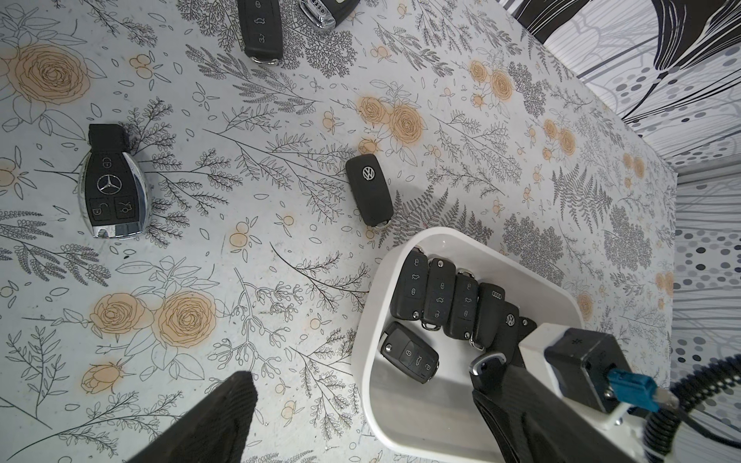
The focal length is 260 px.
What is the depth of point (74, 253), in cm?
17.7
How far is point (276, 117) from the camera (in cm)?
23.7
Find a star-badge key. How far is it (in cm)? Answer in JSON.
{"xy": [112, 188], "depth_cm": 17.6}
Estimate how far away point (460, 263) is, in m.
0.283
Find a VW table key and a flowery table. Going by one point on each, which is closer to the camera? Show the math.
VW table key: pixel (369, 193), depth ≈ 25.0 cm
Flowery table: pixel (200, 281), depth ≈ 20.4 cm
Depths: 20.4 < 25.0
Closer: flowery table
